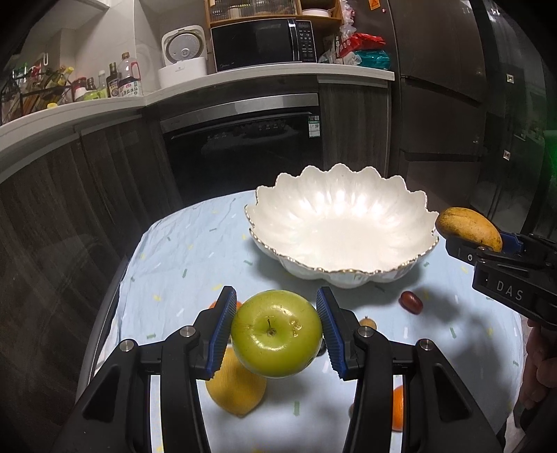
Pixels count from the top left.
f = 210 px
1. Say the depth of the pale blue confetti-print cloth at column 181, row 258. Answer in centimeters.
32.7
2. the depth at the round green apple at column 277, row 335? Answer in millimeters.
89
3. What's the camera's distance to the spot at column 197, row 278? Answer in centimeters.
29.0
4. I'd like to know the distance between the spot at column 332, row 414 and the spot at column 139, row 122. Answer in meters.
0.843
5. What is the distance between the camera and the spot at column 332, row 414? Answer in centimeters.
13.5
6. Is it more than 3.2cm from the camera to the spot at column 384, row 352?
yes
